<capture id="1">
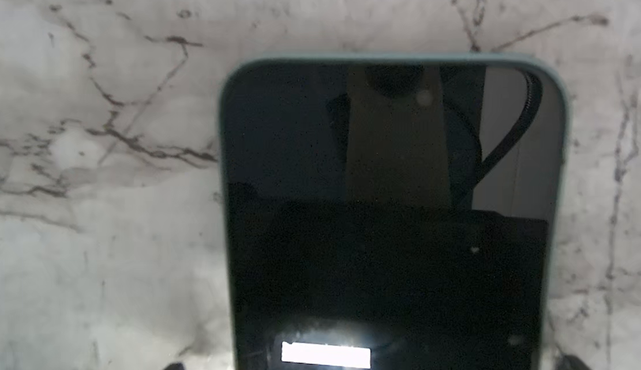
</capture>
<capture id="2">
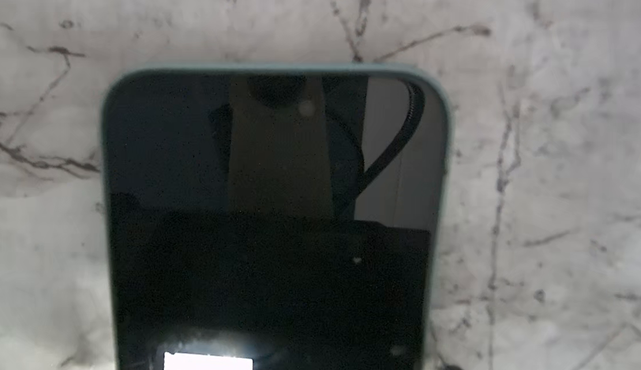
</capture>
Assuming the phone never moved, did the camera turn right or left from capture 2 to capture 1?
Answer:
Left
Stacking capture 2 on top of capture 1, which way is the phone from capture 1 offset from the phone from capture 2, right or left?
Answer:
Right
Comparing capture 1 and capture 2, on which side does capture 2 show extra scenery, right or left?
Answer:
Right
